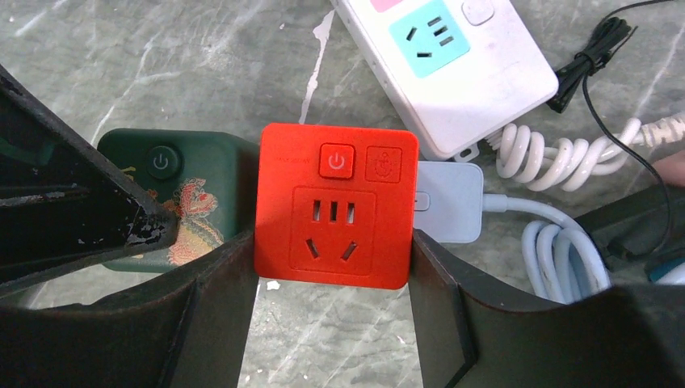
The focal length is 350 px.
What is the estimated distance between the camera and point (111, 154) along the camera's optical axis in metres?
0.134

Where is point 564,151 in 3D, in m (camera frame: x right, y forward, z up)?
(0.115, 0.185, 0.022)

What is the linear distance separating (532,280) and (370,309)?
0.097 m

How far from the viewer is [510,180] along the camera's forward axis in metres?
0.216

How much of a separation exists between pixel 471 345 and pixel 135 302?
6.9 cm

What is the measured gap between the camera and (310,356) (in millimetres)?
218

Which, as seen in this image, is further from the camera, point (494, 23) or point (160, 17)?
point (160, 17)

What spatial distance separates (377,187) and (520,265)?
0.138 m

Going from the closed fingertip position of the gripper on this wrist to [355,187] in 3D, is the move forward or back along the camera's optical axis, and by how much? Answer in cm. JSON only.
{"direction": "back", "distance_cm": 2.0}

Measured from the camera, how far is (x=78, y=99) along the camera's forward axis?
0.729ft

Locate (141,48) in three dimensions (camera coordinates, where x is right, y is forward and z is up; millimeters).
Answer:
(-132, 222, 92)

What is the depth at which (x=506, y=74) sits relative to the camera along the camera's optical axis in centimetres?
18.7

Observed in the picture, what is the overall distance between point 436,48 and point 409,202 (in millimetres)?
103

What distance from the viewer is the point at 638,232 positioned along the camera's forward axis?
0.585ft

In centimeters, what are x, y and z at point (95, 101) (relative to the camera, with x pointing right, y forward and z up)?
(-16.2, 22.2, 5.8)

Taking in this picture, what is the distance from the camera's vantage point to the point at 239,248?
4.66 inches

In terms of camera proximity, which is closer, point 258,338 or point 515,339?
point 515,339

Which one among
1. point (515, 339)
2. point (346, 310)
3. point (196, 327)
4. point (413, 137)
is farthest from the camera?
point (346, 310)

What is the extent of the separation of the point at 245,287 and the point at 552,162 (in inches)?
6.76

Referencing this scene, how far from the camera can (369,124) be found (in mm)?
219

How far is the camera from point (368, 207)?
0.423ft

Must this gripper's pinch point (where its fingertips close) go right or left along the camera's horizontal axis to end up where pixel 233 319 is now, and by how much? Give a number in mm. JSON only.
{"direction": "left", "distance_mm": 31}

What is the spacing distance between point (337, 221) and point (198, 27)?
0.173 m

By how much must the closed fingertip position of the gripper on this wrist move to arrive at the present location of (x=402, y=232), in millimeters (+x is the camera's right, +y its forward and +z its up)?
(26, -20, 4)

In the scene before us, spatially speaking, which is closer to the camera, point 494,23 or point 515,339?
point 515,339

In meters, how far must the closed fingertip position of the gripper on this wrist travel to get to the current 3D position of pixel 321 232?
0.020

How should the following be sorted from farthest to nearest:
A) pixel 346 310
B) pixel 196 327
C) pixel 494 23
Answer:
1. pixel 346 310
2. pixel 494 23
3. pixel 196 327
